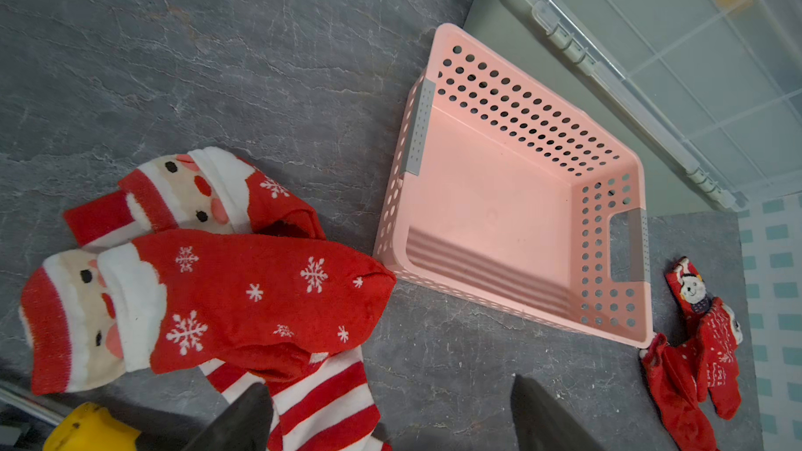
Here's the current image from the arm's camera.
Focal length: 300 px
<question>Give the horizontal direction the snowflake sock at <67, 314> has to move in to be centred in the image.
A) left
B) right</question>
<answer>B)</answer>
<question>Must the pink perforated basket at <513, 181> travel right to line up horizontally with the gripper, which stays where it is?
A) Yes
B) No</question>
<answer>B)</answer>
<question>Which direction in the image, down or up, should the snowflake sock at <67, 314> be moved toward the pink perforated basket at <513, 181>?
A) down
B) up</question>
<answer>B)</answer>
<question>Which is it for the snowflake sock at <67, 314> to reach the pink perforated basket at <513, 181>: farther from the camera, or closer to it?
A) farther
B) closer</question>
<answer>A)</answer>
